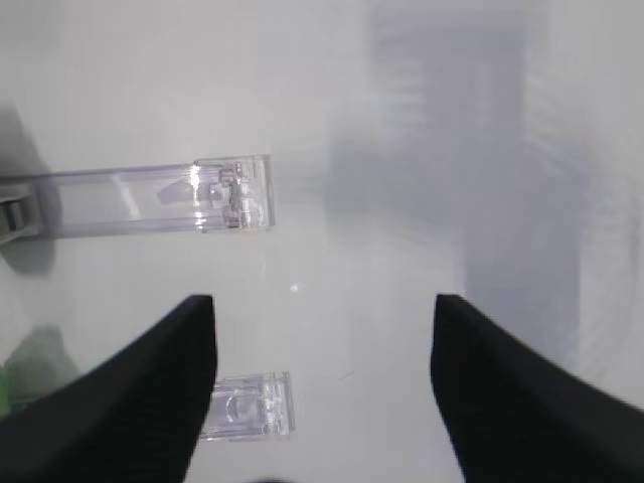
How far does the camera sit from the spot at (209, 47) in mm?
237 millimetres
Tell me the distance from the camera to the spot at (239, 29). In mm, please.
235 millimetres
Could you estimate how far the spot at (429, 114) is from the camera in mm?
246 millimetres
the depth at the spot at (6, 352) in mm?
278 millimetres
